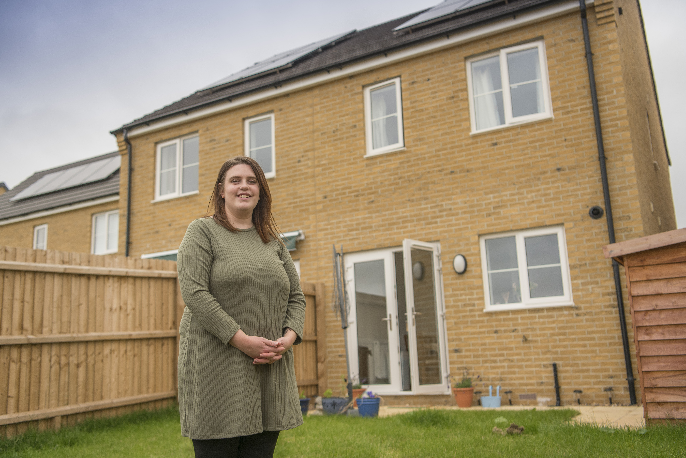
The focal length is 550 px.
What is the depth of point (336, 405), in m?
7.312
